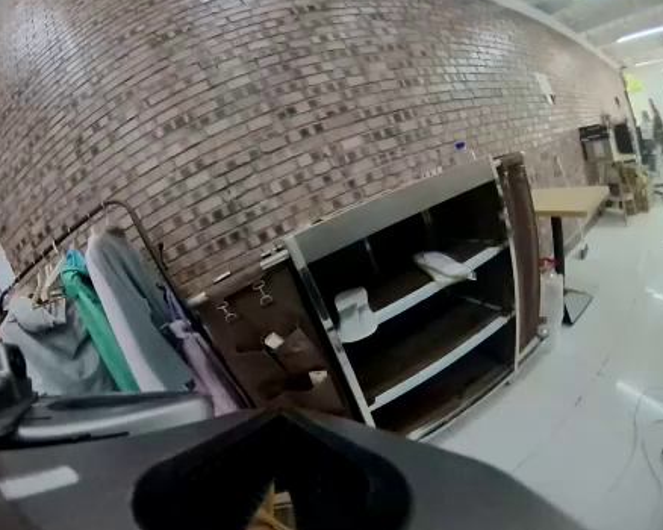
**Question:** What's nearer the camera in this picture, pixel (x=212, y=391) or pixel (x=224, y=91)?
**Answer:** Pixel (x=212, y=391)

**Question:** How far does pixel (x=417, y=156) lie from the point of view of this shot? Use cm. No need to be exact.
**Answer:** 123 centimetres

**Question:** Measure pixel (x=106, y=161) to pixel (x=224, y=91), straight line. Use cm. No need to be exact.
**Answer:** 66 centimetres

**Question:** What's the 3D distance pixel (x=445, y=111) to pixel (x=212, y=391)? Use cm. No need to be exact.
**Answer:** 189 centimetres

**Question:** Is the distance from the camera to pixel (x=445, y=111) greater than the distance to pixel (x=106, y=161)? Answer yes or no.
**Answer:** Yes

